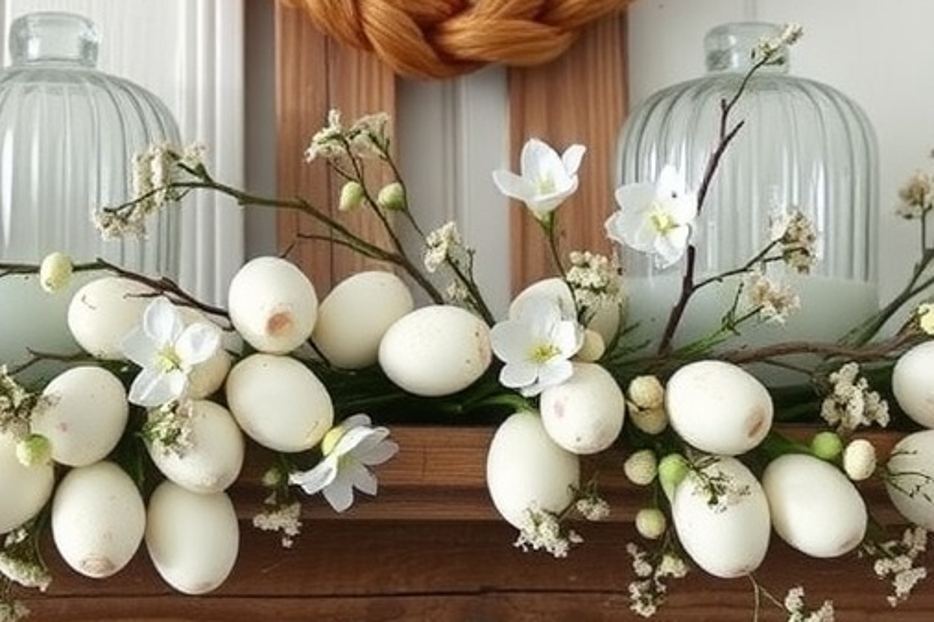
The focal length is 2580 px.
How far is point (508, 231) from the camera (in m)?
1.485
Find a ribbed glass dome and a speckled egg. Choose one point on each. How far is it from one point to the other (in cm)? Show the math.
Ribbed glass dome: at (30, 187), depth ≈ 136.2 cm
Speckled egg: at (528, 469), depth ≈ 124.8 cm
Difference in the image plane ≈ 29.6 cm
Depth difference = 136.2 - 124.8 = 11.4 cm
Total distance = √(difference in the image plane² + depth difference²) = √(29.6² + 11.4²) = 31.7 cm
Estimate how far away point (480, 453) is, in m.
1.279
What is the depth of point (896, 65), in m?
1.523
